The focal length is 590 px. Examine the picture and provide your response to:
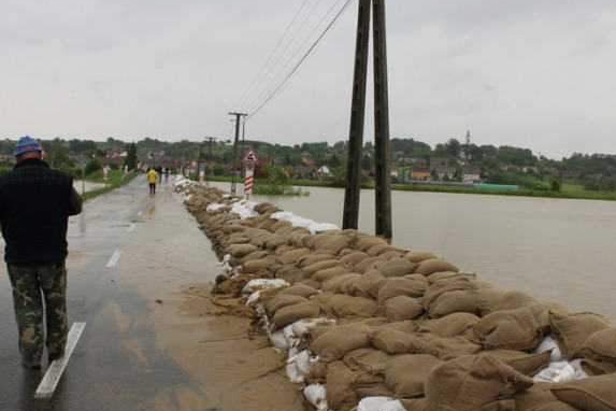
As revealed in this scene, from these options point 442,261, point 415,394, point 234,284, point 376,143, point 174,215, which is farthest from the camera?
point 174,215

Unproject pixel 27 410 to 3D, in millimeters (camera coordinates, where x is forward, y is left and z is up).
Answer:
(3778, 1818, -1327)

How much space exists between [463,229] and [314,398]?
71.6 feet

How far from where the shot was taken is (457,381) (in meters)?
3.05

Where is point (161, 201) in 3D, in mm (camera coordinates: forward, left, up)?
(29727, 7414, 190)

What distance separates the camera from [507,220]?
105 ft

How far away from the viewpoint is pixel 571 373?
3.38 m

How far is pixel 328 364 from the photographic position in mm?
4198

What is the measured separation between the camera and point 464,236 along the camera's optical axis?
22317mm

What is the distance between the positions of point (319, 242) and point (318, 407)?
16.1ft

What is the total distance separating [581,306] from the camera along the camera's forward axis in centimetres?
1111

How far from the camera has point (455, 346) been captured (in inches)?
156

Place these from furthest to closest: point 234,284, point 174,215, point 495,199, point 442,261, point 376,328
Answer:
1. point 495,199
2. point 174,215
3. point 234,284
4. point 442,261
5. point 376,328

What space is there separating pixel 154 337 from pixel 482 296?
3042mm

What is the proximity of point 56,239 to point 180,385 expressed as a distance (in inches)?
59.5

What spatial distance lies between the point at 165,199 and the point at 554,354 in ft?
97.2

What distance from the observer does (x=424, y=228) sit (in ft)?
80.1

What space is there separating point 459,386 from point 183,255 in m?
8.92

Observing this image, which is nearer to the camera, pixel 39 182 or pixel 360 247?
pixel 39 182

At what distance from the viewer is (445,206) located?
43.3 m

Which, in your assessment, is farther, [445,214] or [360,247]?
[445,214]

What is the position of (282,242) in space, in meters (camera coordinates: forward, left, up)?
(9.83, 0.43, -0.62)

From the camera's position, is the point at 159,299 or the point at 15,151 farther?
the point at 159,299
